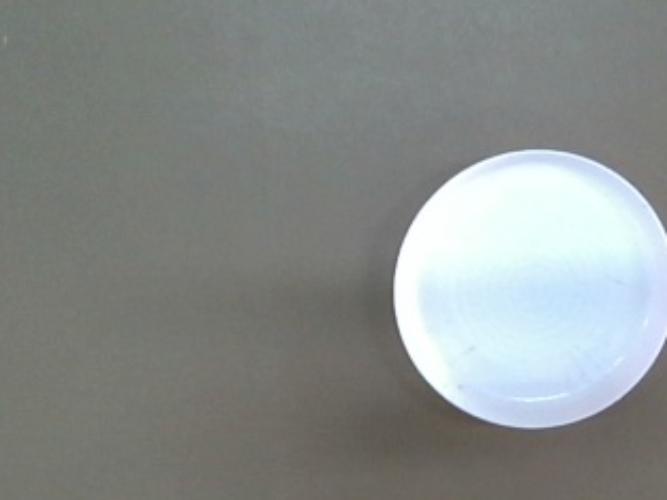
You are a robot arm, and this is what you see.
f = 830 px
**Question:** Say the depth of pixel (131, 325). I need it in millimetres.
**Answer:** 582

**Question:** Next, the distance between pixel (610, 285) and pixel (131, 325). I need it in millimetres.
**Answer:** 323

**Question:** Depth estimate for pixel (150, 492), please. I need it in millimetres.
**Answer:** 595

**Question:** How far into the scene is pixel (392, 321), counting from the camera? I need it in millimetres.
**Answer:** 559

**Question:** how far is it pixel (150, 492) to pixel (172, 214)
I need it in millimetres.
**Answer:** 196

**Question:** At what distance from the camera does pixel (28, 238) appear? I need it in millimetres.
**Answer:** 583

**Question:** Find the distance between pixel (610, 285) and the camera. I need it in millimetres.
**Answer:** 532

